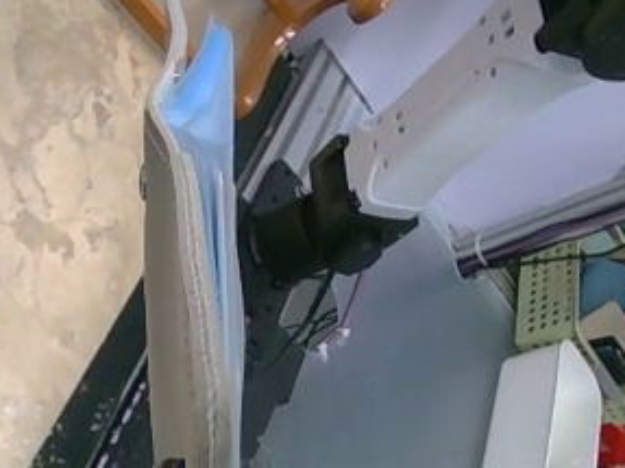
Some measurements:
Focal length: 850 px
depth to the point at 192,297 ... 11.1 cm
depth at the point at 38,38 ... 61.8 cm
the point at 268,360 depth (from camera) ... 67.8 cm
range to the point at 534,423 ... 88.8 cm
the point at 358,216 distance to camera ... 62.8 cm
